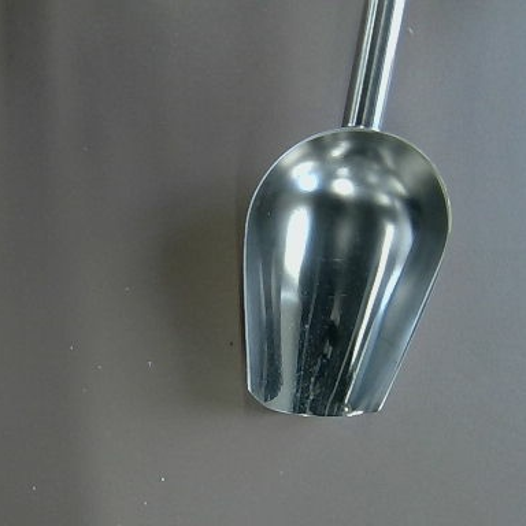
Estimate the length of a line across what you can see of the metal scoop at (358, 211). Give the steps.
Actual span ~ 9.3 cm
Edge pixels: (262, 179), (445, 240)
Span in the image = sqrt((445 - 262)**2 + (240 - 179)**2) = 193 px
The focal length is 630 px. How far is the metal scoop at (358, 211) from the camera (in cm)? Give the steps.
Distance from the camera = focal length * actual span / span in the image = 630 * 9.3 / 193 = 30.4 cm
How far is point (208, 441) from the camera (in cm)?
34.5
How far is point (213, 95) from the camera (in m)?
0.336
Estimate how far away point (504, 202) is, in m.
0.340
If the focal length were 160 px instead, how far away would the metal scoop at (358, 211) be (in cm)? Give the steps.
Distance from the camera = focal length * actual span / span in the image = 160 * 9.3 / 193 = 7.7 cm
